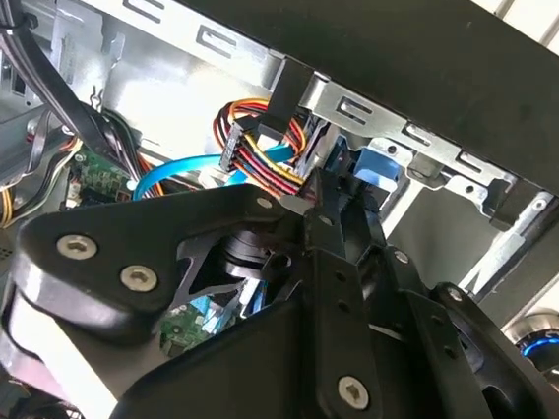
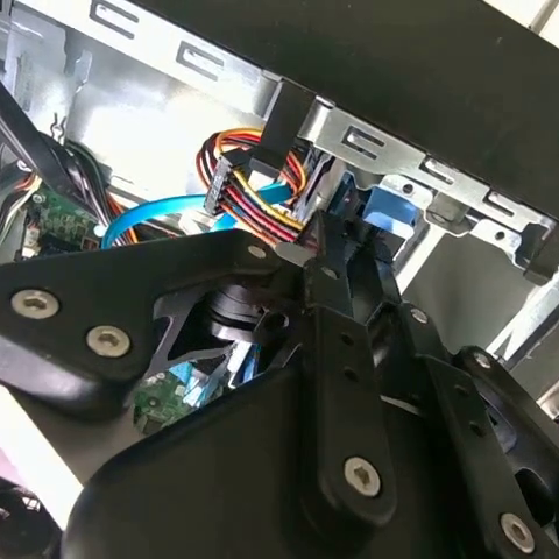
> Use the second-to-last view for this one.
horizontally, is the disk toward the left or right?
right
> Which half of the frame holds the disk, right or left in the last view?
right
